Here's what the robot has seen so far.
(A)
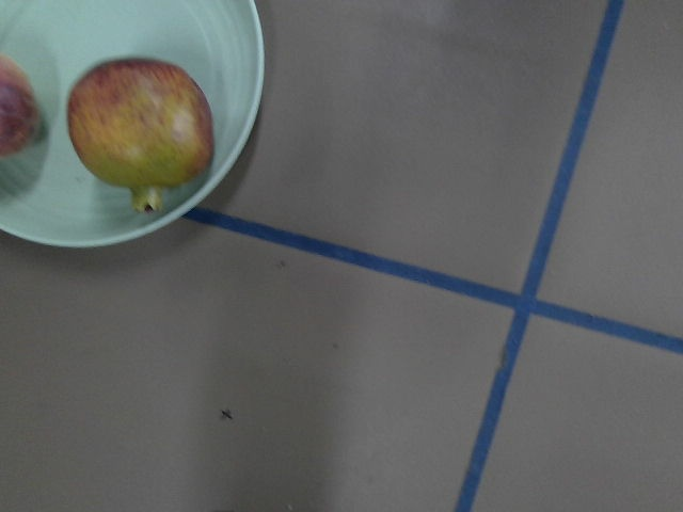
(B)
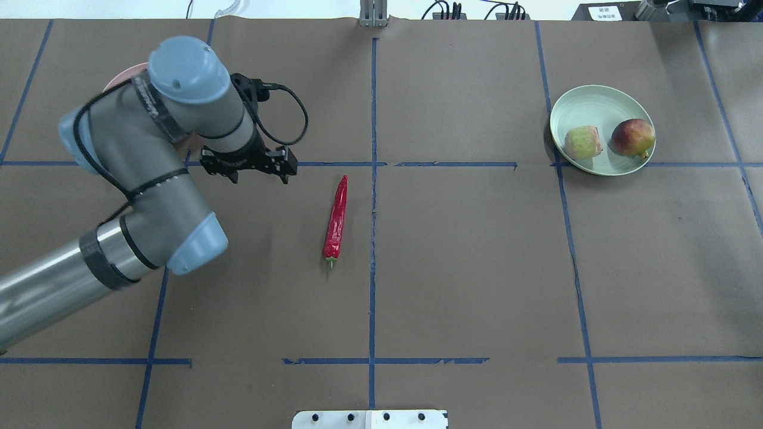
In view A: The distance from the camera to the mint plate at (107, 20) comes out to 322mm.
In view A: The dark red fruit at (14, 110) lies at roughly 292mm from the camera.
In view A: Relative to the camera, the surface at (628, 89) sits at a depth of 314mm.
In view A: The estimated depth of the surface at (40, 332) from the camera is 333mm.
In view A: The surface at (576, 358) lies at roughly 316mm from the camera.
